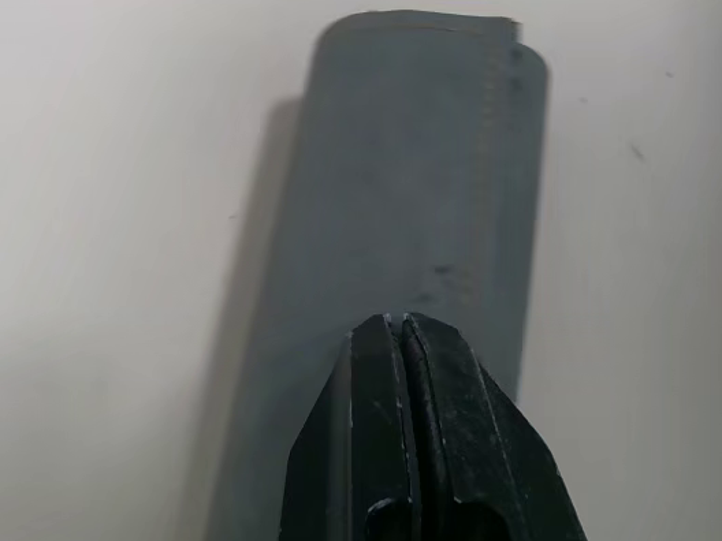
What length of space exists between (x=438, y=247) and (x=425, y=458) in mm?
51

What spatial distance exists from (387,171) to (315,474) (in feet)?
0.22

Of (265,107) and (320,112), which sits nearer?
(320,112)

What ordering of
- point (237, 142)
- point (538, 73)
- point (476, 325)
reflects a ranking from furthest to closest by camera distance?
point (237, 142), point (538, 73), point (476, 325)

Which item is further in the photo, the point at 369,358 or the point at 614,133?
the point at 614,133

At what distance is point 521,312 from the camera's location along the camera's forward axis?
11.2 cm

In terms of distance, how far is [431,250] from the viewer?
10.5 cm

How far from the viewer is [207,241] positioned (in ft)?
0.46

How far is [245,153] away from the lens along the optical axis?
148mm

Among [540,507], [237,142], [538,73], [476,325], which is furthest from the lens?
[237,142]

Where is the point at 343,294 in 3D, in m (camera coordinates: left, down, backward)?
(0.003, 0.005, -0.107)

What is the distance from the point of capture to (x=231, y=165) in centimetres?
14.8

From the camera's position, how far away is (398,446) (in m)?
0.06

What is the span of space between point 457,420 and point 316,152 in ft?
0.23

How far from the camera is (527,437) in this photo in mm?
64

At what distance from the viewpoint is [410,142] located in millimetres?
112

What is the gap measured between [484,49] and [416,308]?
2.34 inches

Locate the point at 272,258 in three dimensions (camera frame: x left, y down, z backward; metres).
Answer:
(0.019, -0.002, -0.117)

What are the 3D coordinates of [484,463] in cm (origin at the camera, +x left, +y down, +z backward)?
(-1.4, 2.2, -6.0)

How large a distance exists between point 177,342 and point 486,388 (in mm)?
88

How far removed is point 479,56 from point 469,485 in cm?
9.3

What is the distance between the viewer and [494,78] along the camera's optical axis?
11.6cm

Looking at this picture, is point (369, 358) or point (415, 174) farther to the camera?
point (415, 174)
